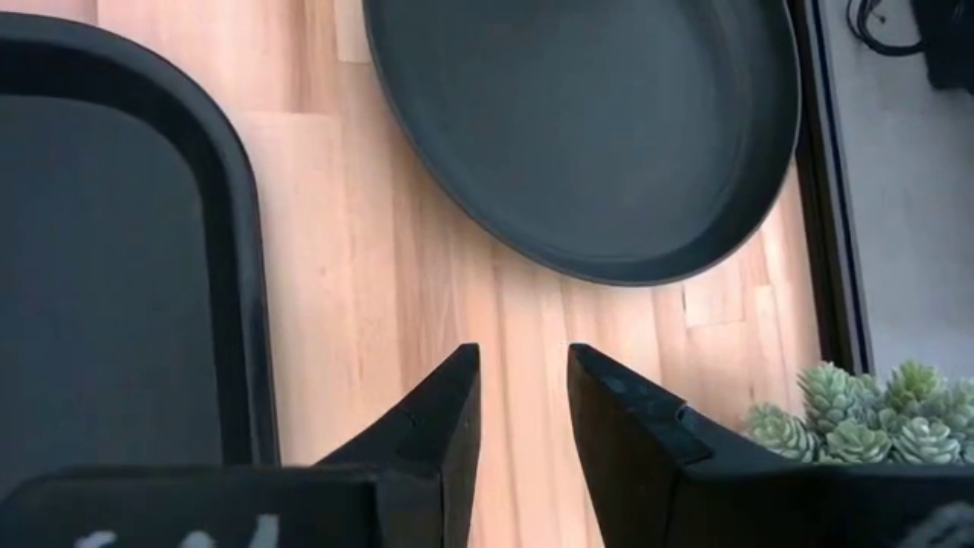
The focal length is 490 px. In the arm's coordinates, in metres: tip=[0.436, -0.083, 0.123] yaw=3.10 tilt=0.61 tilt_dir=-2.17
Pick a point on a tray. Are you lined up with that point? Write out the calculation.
Tray: pixel (137, 387)
Where the gripper would land if lowered straight down: (411, 355)
Gap right in the image ≈ -0.109 m
Gap up in the image ≈ -0.012 m
Image right, in the arm's axes = (cos(yaw), sin(yaw)) = (cos(3.10), sin(3.10)) = (-0.999, 0.042)
Image up, in the arm's axes = (-sin(yaw), cos(yaw)) = (-0.042, -0.999)
Move = gap right · image right + gap up · image up = -0.109 · (-0.999, 0.042) + (-0.012) · (-0.042, -0.999) = (0.109, 0.007) m
New position = tip + move = (0.436, -0.083) + (0.109, 0.007) = (0.545, -0.076) m
Distance to move = √(0.109² + 0.007²) = 0.109 m
Lined up (within 0.02 m)? 0.109 ≥ 0.02, so no
